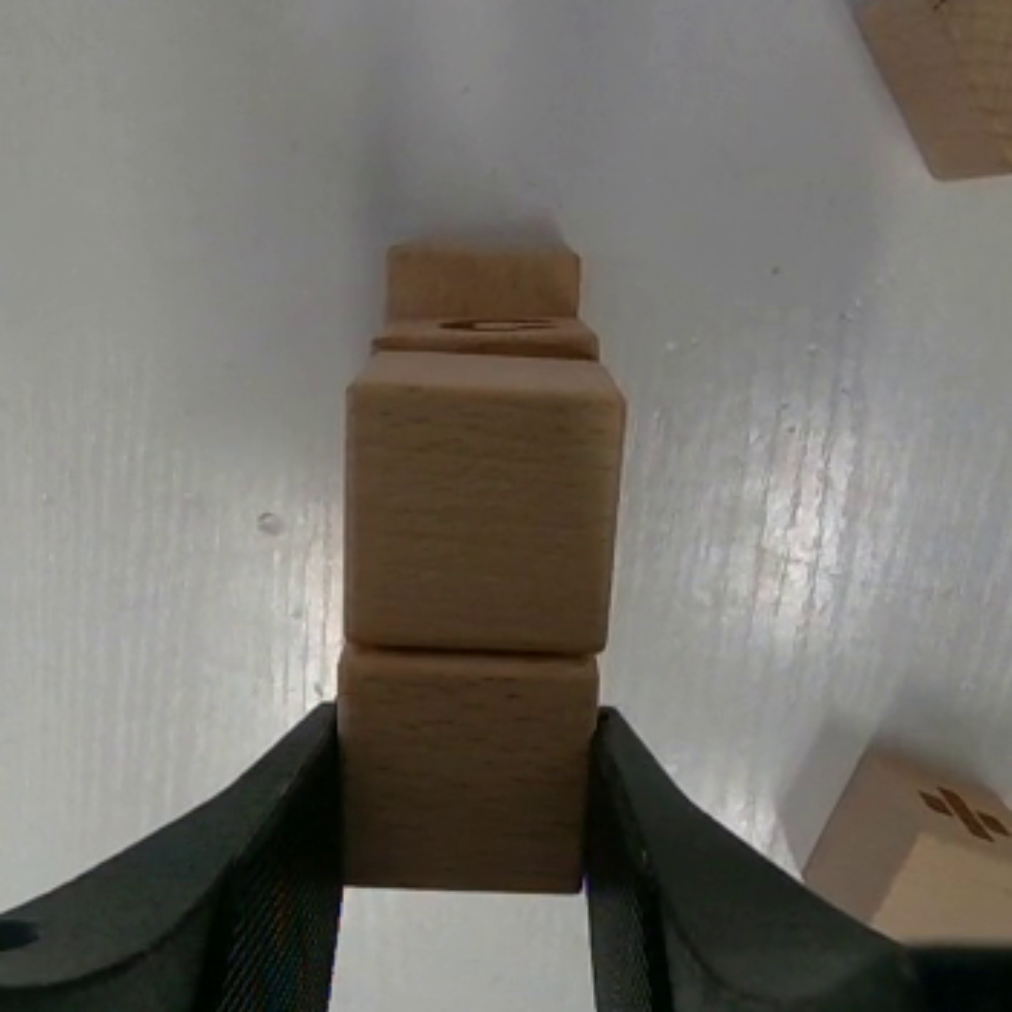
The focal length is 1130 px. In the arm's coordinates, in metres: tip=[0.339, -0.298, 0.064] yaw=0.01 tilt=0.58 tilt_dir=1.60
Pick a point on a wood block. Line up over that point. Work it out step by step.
Wood block: pixel (468, 785)
Spot straight below the gripper: (467, 723)
Offset right in the image ≈ 0.001 m
Offset up in the image ≈ 0.000 m
Image right, in the arm's axes = (cos(yaw), sin(yaw)) = (cos(0.01), sin(0.01)) = (1.000, 0.010)
Image up, in the arm's axes = (-sin(yaw), cos(yaw)) = (-0.010, 1.000)
Move = offset right × image right + offset up × image up = 0.001 × (1.000, 0.010) + 0.000 × (-0.010, 1.000) = (0.001, 0.000) m
Goal = tip + move = (0.339, -0.298) + (0.001, 0.000) = (0.340, -0.298) m
Length of the move = √(0.001² + 0.000²) = 0.001 m
Already lined up (within 0.02 m)? 0.001 < 0.02, so yes
